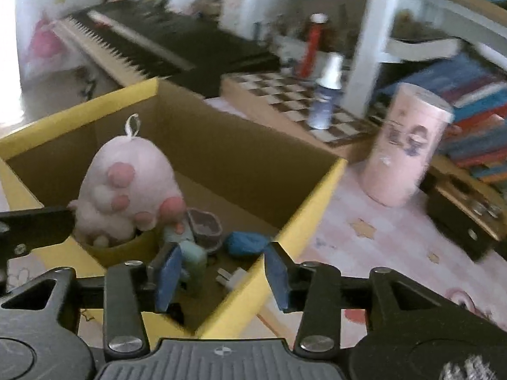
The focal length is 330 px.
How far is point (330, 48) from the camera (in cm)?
73.5
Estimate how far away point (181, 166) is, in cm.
42.1
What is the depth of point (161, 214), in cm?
28.0
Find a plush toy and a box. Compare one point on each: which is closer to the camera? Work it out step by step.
Plush toy: at (129, 190), depth ~ 25.2 cm
Box: at (262, 180), depth ~ 34.6 cm
Comparison: 25.2 < 34.6
Closer to the camera: plush toy
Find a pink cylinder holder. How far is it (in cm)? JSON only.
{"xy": [417, 119], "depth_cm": 35.5}
